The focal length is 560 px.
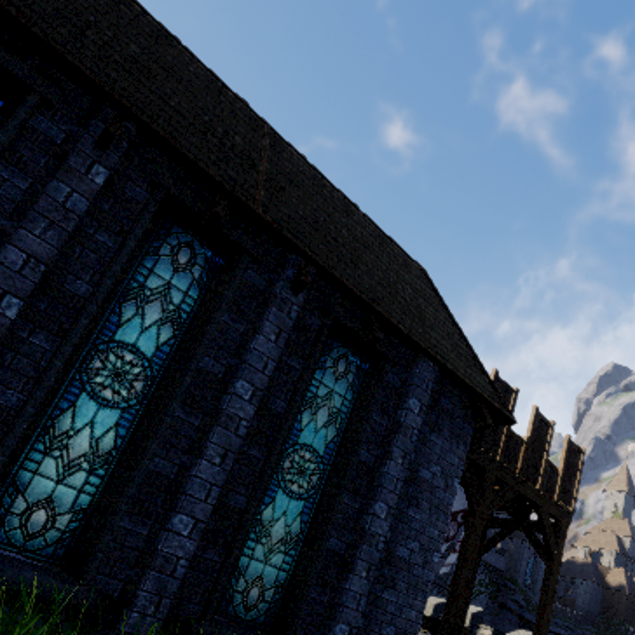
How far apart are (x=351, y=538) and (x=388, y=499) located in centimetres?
87

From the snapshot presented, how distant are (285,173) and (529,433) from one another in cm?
987

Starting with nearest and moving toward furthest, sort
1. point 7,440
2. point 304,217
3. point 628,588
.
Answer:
point 7,440 → point 304,217 → point 628,588

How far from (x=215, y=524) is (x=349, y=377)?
3.37 metres

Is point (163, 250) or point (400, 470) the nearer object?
point (163, 250)

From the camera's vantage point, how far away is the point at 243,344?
8.20 metres

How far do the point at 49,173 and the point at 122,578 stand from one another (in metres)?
4.87

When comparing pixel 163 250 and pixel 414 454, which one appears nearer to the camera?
pixel 163 250

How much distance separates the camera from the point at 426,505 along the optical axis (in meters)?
9.83

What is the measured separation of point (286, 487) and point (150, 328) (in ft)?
9.89

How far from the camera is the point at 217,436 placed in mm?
7411

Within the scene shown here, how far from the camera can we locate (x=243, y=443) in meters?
7.84

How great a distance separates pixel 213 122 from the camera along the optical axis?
9.52 metres

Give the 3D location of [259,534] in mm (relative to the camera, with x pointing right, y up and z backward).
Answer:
(-845, -3203, -7890)

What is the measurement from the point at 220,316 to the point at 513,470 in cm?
1012

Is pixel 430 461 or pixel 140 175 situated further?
pixel 430 461

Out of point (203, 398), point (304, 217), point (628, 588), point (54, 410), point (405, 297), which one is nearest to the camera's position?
point (54, 410)

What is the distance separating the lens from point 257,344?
807 centimetres

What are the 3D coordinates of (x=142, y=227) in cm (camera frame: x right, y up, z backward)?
(-218, 105, -764)

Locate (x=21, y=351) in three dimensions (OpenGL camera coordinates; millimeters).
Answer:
(-3251, -449, -6620)

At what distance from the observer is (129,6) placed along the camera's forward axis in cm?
1022

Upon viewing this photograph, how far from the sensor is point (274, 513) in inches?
319

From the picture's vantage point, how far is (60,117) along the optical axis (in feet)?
24.7
